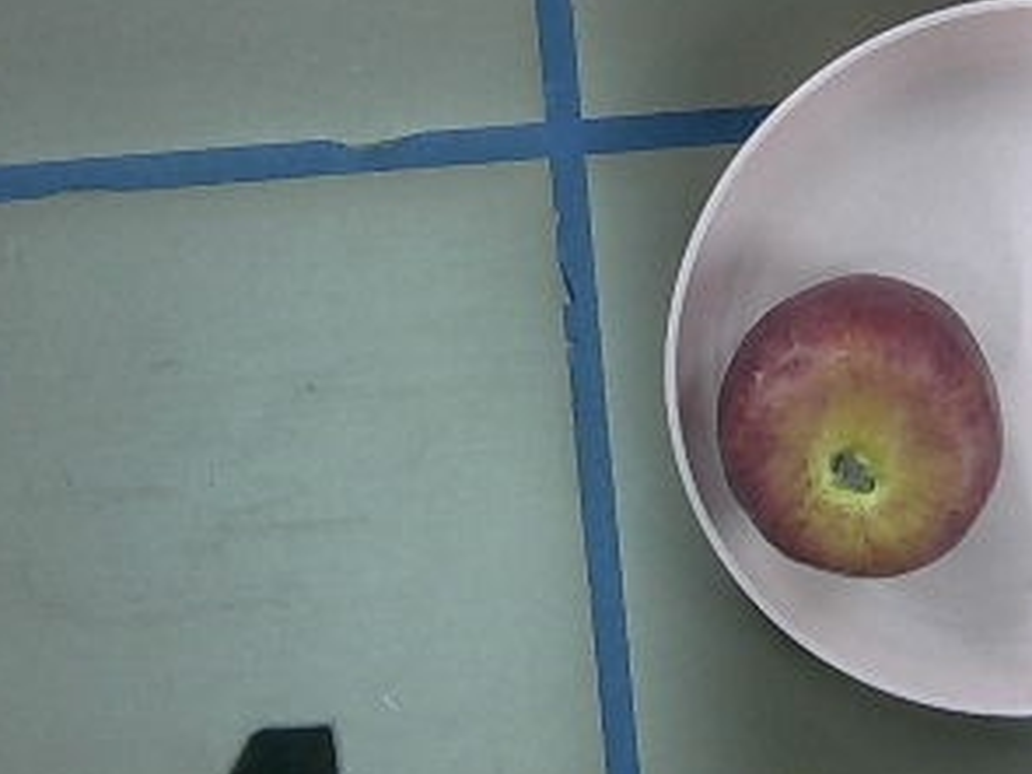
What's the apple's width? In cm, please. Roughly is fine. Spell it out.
seven centimetres
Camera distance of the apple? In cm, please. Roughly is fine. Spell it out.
thirty-nine centimetres
